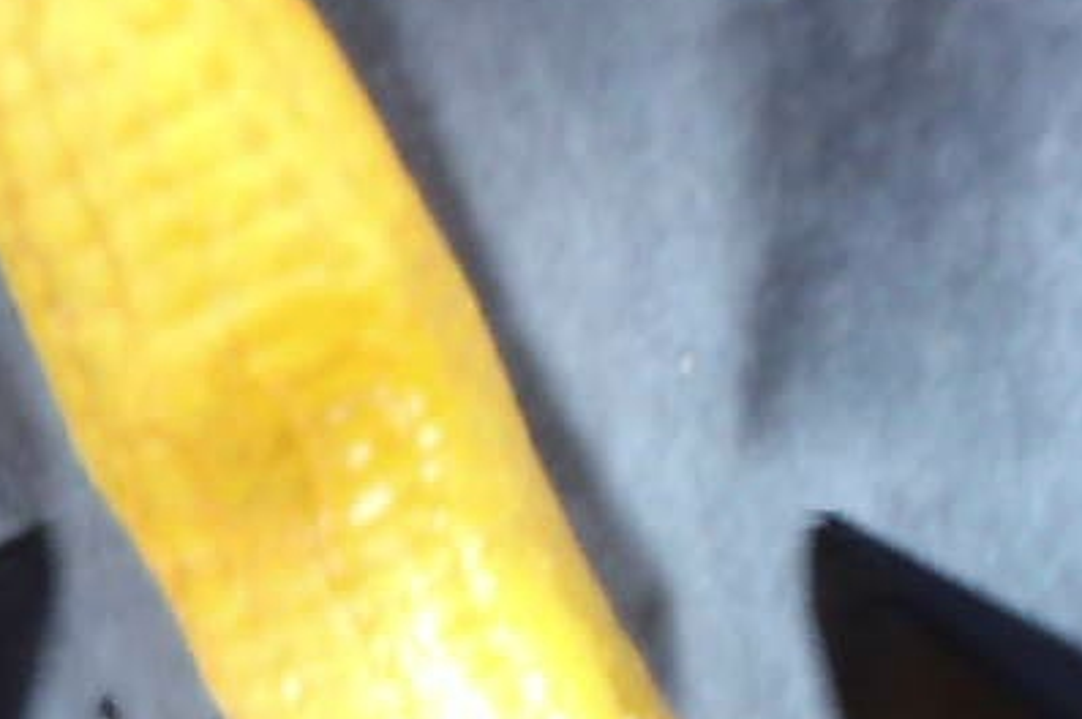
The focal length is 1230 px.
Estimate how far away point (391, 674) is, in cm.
10.9
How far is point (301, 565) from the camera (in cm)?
10.6
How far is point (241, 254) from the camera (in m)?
0.100
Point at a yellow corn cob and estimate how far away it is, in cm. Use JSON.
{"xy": [257, 328], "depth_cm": 10.1}
